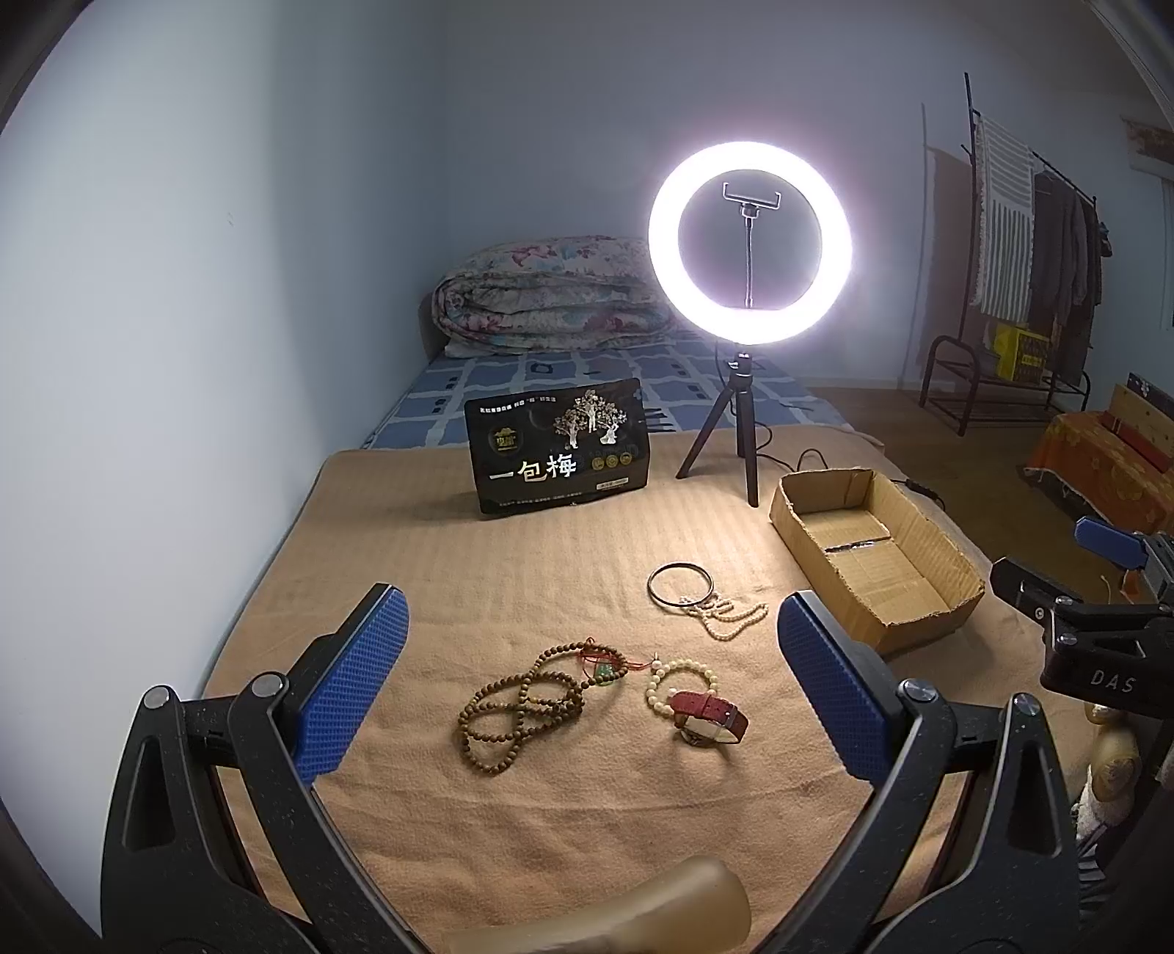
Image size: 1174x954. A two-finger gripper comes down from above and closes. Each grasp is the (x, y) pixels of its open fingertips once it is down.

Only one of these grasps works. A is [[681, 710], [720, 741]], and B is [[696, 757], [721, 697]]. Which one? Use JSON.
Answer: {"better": "B", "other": "too_narrow"}

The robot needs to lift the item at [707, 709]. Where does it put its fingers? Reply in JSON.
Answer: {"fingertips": [[659, 707], [755, 730]]}

